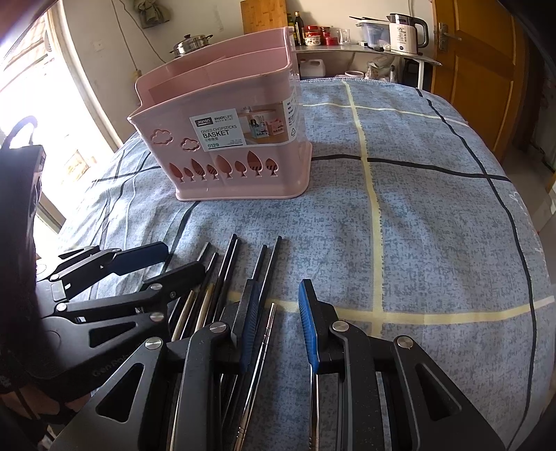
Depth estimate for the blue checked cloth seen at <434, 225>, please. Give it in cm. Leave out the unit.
13.7

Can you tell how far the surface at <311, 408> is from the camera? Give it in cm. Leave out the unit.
9.0

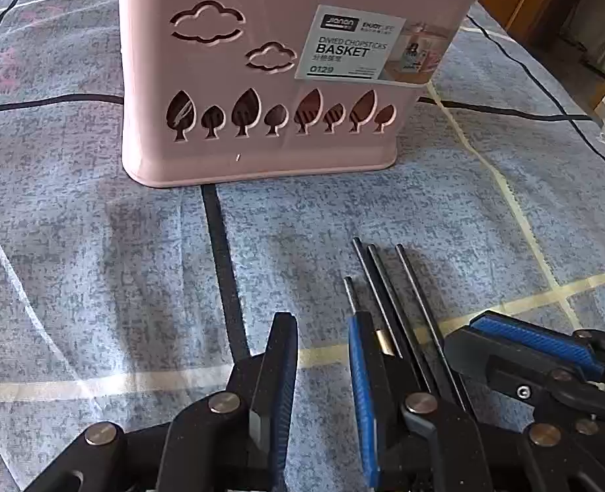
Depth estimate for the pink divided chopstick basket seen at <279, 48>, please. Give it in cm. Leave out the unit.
14.0

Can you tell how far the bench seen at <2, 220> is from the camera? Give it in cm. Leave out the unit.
14.2

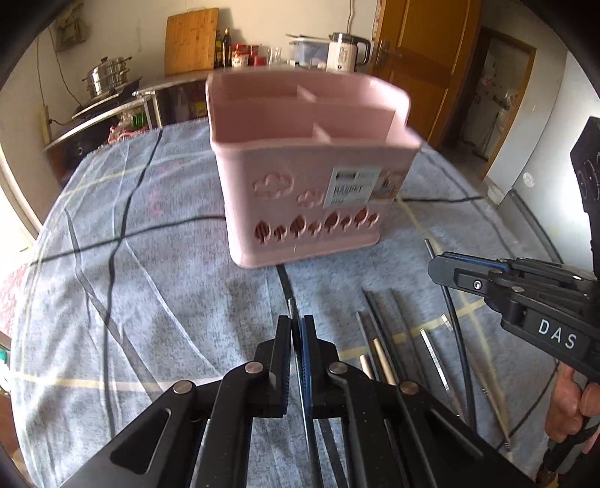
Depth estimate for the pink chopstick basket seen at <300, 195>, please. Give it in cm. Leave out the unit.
14.9

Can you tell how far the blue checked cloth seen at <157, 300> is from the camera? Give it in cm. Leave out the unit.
16.2

